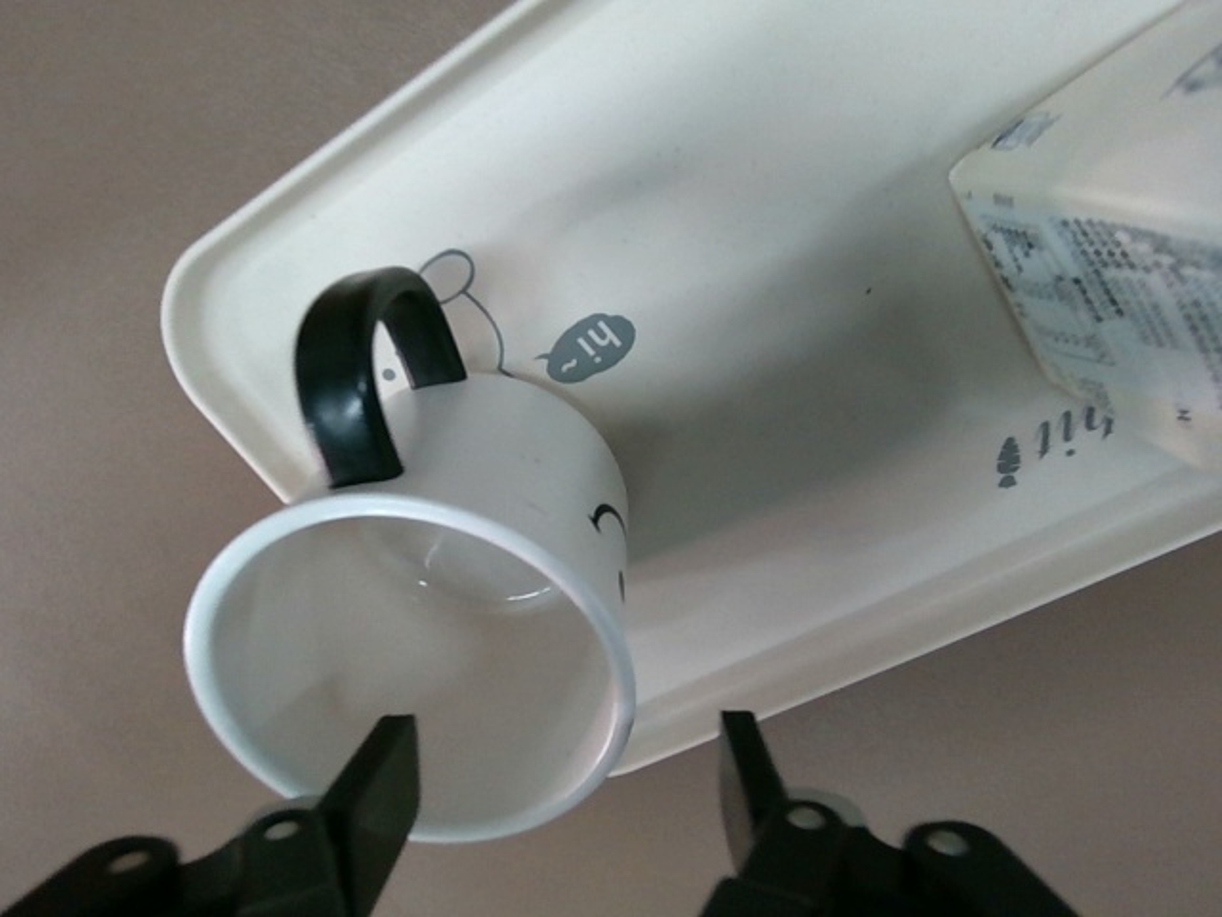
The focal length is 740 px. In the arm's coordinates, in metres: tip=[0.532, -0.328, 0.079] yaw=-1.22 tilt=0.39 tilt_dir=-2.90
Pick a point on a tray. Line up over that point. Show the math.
Tray: pixel (802, 172)
Where the gripper would land: (577, 683)
Offset right in the image ≈ 0.057 m
Offset up in the image ≈ 0.110 m
Image right, in the arm's axes = (cos(yaw), sin(yaw)) = (cos(-1.22), sin(-1.22)) = (0.344, -0.939)
Image up, in the arm's axes = (-sin(yaw), cos(yaw)) = (0.939, 0.344)
Move = offset right × image right + offset up × image up = 0.057 × (0.344, -0.939) + 0.110 × (0.939, 0.344) = (0.123, -0.016) m
Goal = tip + move = (0.532, -0.328) + (0.123, -0.016) = (0.655, -0.344) m
Length of the move = √(0.123² + (-0.016)²) = 0.124 m
Lined up already (within 0.02 m)? 0.124 ≥ 0.02, so no
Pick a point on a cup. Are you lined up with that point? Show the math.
Cup: pixel (478, 574)
Where the gripper would land: (577, 683)
Offset right in the image ≈ -0.039 m
Offset up in the image ≈ -0.009 m (measured in the arm's xy plane; from this camera angle, the point appears above the landing spot)
Image right, in the arm's axes = (cos(yaw), sin(yaw)) = (cos(-1.22), sin(-1.22)) = (0.344, -0.939)
Image up, in the arm's axes = (-sin(yaw), cos(yaw)) = (0.939, 0.344)
Move = offset right × image right + offset up × image up = -0.039 × (0.344, -0.939) + (-0.009) × (0.939, 0.344) = (-0.022, 0.034) m
Goal = tip + move = (0.532, -0.328) + (-0.022, 0.034) = (0.510, -0.294) m
Length of the move = √((-0.022)² + 0.034²) = 0.040 m
Lined up (within 0.02 m)? 0.040 ≥ 0.02, so no
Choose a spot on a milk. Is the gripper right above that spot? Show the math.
Milk: pixel (1127, 249)
Where the gripper would land: (577, 683)
Offset right in the image ≈ 0.105 m
Offset up in the image ≈ 0.102 m
Image right, in the arm's axes = (cos(yaw), sin(yaw)) = (cos(-1.22), sin(-1.22)) = (0.344, -0.939)
Image up, in the arm's axes = (-sin(yaw), cos(yaw)) = (0.939, 0.344)
Move = offset right × image right + offset up × image up = 0.105 × (0.344, -0.939) + 0.102 × (0.939, 0.344) = (0.132, -0.064) m
Goal = tip + move = (0.532, -0.328) + (0.132, -0.064) = (0.664, -0.392) m
Length of the move = √(0.132² + (-0.064)²) = 0.147 m
Lined up (within 0.02 m)? 0.147 ≥ 0.02, so no
